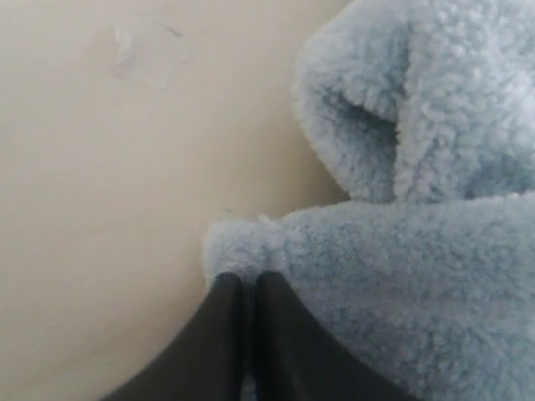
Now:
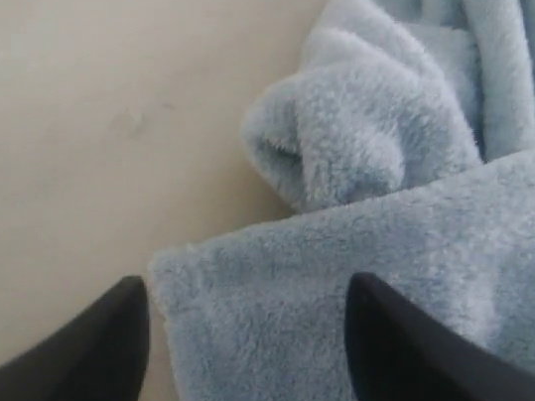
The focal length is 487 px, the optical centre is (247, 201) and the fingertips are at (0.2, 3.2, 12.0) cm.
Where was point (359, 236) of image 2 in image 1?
[490, 253]
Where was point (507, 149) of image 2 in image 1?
out of view
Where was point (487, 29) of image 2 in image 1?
out of view
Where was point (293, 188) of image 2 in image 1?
[361, 167]
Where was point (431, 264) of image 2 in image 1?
out of view
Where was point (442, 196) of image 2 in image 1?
out of view
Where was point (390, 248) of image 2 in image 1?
out of view
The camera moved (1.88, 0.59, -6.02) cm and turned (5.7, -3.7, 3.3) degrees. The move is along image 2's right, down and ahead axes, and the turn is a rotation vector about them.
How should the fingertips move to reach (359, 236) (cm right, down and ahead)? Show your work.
Match in image 1: (490, 253)
Lens distortion: small
With the camera's turn undone = (490, 253) rotated by (-5.7, 3.7, -3.3) degrees = (539, 290)
Shift in x = 539 - 359 = 180 px
Pixels from centre = 539 - 247 = 292 px
Depth = (focal length · move right - pixels from centre · move ahead) / shift = (487 · 1.88 - 292 · (-6.02)) / 180 = (915.56 - (-1757.84)) / 180 = 2673.4 / 180 = 14.9 cm
Right of the camera = (x - centre x) · depth / focal length = (359 - 247) · 14.9 / 487 = 3.4 cm
Down from the camera = (y - centre y) · depth / focal length = (236 - 201) · 14.9 / 487 = 1.1 cm
Offset = (right, down, depth) - fingertips = (3.4, 1.1, 14.9) - (0.2, 3.2, 12.0) = (3.2, -2.1, 2.9) cm
Between the fingers? no
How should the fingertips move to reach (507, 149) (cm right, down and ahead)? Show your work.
Match in image 1: out of view, so can't triangulate
Estimated depth ≈ 18.7 cm
Right of the camera = (x - centre x) · depth / focal length = (507 - 247) · 18.7 / 487 = 10.0 cm
Down from the camera = (y - centre y) · depth / focal length = (149 - 201) · 18.7 / 487 = -2.0 cm
Offset = (right, down, depth) - fingertips = (10.0, -2.0, 18.7) - (0.2, 3.2, 12.0) = (9.8, -5.2, 6.7) cm
Between the fingers? no
